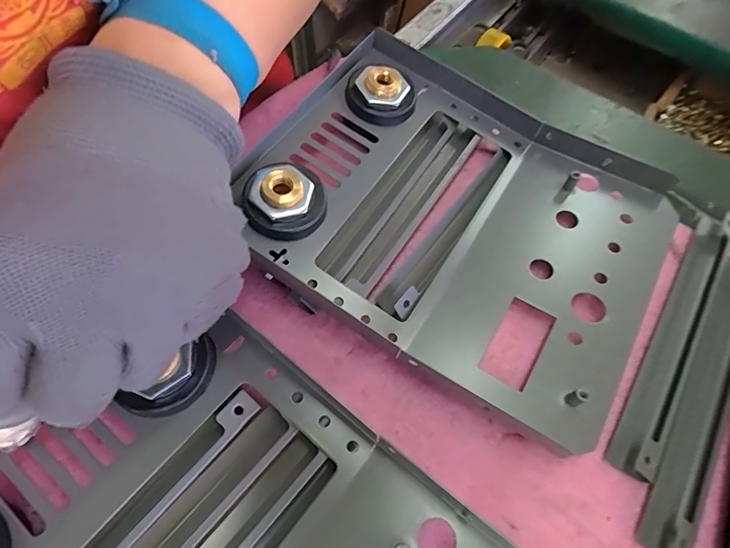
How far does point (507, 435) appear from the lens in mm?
182

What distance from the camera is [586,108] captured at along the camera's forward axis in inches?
11.07

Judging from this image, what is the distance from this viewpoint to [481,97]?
24.6 centimetres

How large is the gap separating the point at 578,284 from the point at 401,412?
0.101 metres

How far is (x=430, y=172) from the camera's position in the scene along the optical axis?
0.245m

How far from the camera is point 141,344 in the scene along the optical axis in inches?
5.13

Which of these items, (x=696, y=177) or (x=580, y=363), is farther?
(x=696, y=177)

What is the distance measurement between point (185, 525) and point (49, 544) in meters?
0.044

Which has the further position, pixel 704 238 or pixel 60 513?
pixel 704 238

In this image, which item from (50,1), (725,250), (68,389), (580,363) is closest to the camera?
(68,389)

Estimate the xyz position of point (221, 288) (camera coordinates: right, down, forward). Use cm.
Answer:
(-4.7, 0.5, 14.5)

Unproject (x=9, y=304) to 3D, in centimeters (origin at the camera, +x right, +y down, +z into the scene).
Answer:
(-8.7, 0.8, 10.9)

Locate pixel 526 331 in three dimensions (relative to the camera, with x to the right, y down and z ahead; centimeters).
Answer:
(7.4, 2.6, 20.3)

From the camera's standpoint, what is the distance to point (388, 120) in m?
0.237

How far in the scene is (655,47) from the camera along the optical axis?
0.349 meters

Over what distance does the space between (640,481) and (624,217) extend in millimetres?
122

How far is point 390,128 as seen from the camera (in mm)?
244

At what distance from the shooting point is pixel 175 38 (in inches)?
6.15

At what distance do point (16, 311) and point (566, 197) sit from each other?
0.762 feet

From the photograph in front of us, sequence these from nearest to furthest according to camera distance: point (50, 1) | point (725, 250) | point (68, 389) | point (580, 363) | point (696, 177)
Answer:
1. point (68, 389)
2. point (50, 1)
3. point (580, 363)
4. point (725, 250)
5. point (696, 177)

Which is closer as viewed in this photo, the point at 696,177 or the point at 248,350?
the point at 248,350

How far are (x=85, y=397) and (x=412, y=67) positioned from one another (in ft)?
0.744
